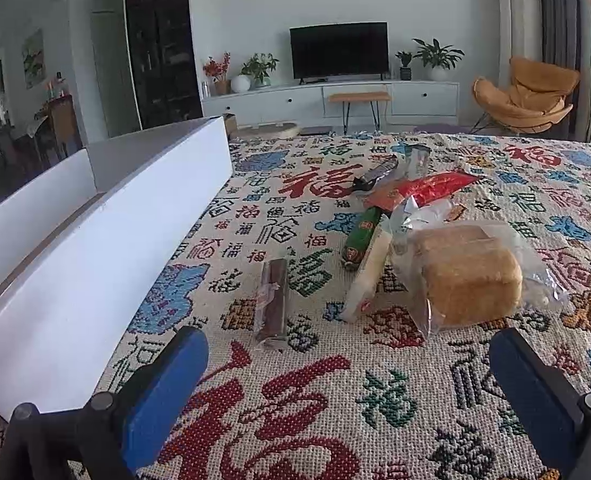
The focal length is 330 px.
[request] Estimate how far from the lens point x=340, y=186 is.
[reply] 0.44 m
[request] distance from camera to point x=309, y=134?
[reply] 2.66 m
[request] What is the Euclidean distance between point x=377, y=54 and point x=309, y=134?
[reply] 0.94 m
[request] What distance separates point x=520, y=264 from the camera?
[reply] 0.19 m
[request] Report the depth value at point x=477, y=254.
[reply] 0.20 m
[request] Need depth of point x=377, y=54 from the camera.
[reply] 2.50 m
[request] how far away is point x=526, y=24 from the camera in this shot
[reply] 1.75 m
[request] Is point x=304, y=37 less than 2 m out from the lens?
[reply] nope
